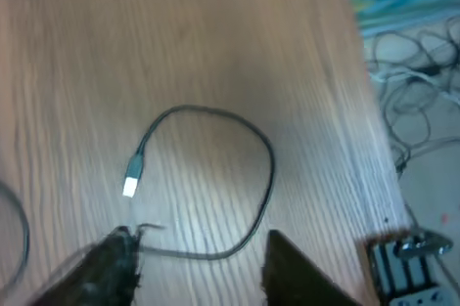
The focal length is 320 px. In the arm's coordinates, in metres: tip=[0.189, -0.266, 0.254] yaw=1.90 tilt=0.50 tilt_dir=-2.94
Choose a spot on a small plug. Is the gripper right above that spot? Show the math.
Small plug: pixel (136, 162)
Spot straight below the gripper: (190, 176)
Gap right in the image ≈ -0.061 m
Gap up in the image ≈ 0.014 m
Image right, in the arm's axes = (cos(yaw), sin(yaw)) = (cos(1.90), sin(1.90)) = (-0.323, 0.946)
Image up, in the arm's axes = (-sin(yaw), cos(yaw)) = (-0.946, -0.323)
Move = gap right × image right + gap up × image up = -0.061 × (-0.323, 0.946) + 0.014 × (-0.946, -0.323) = (0.006, -0.062) m
Goal = tip + move = (0.189, -0.266) + (0.006, -0.062) = (0.195, -0.328) m
Distance to move = √(0.006² + (-0.062)²) = 0.062 m
Lined up (within 0.02 m)? 0.062 ≥ 0.02, so no
